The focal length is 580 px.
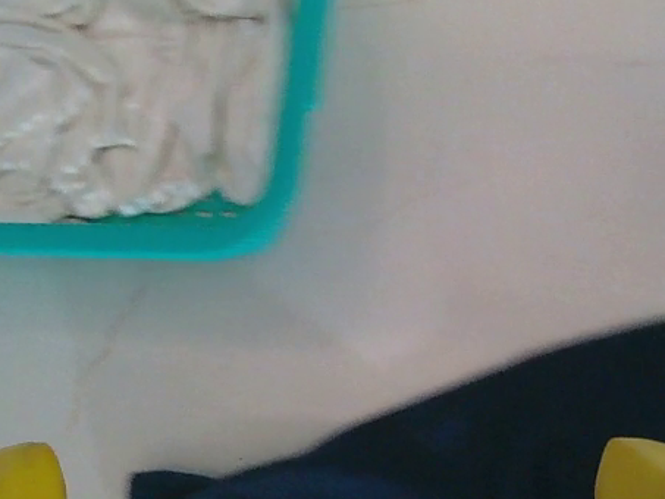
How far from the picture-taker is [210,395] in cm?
29.7

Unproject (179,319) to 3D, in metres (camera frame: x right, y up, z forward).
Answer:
(-0.084, -0.038, 0.314)

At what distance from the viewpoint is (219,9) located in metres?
0.345

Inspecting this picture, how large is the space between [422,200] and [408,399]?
10.5 centimetres

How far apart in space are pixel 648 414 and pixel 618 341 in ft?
0.111

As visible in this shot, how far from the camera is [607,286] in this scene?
281 mm

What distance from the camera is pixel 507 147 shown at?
1.031ft

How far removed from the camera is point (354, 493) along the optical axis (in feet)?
0.881

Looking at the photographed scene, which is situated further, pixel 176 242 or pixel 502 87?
pixel 502 87

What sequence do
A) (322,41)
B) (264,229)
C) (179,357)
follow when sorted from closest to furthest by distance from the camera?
(264,229), (322,41), (179,357)

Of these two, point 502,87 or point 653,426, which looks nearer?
point 653,426

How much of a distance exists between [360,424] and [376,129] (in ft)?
0.533

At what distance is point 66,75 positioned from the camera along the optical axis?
0.343 metres

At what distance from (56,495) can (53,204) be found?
0.891ft

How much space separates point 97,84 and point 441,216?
0.725 feet

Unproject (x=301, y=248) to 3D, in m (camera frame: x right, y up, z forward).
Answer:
(-0.017, 0.000, 0.316)

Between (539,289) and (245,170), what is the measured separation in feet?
0.541

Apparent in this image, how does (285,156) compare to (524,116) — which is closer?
(285,156)

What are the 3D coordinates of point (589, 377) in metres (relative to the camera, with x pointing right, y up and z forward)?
(0.116, -0.058, 0.261)

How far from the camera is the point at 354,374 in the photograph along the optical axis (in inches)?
11.33

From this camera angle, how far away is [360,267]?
1.003ft

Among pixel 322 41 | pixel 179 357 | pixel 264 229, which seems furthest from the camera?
pixel 179 357

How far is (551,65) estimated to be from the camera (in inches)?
12.83
